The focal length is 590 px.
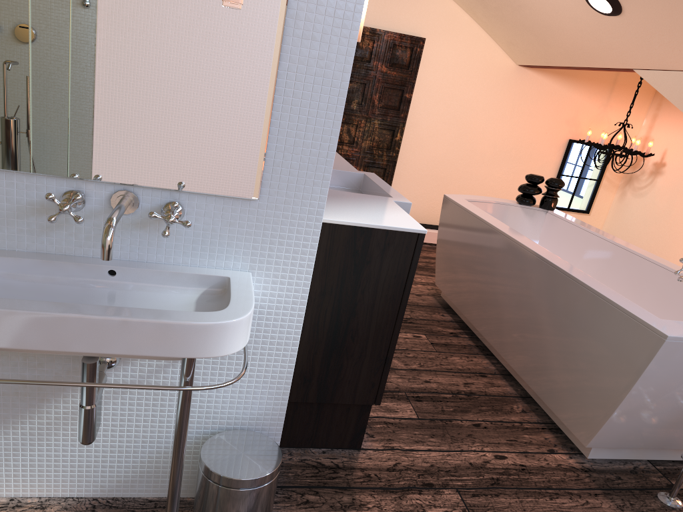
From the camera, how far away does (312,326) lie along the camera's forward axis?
189cm

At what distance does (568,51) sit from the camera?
156 inches

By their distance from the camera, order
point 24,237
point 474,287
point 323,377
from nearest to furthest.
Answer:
point 24,237
point 323,377
point 474,287

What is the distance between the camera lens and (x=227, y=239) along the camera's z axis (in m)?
1.46

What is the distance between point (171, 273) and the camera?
1.41m

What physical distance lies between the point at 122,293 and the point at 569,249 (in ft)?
9.46

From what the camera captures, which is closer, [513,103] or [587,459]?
[587,459]

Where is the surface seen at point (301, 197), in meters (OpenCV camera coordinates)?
(-0.10, -0.20, 1.45)

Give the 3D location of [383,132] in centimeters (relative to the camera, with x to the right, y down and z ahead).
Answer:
(35, -121, 485)

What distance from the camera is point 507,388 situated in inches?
111

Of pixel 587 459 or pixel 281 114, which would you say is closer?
pixel 281 114

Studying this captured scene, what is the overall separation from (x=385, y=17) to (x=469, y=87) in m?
0.90

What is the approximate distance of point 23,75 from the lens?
1226 millimetres

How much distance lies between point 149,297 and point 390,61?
382 cm

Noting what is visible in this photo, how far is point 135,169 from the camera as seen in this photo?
1336 millimetres

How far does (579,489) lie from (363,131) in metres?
3.39

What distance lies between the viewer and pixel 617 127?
5.27 m

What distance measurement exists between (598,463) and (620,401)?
1.39 ft

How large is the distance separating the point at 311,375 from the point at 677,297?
1839 mm

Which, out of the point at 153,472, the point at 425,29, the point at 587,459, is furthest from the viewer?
the point at 425,29

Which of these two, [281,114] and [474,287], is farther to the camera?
[474,287]

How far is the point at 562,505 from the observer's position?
2062 millimetres

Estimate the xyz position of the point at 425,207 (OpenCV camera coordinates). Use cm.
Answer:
(75, -64, 524)
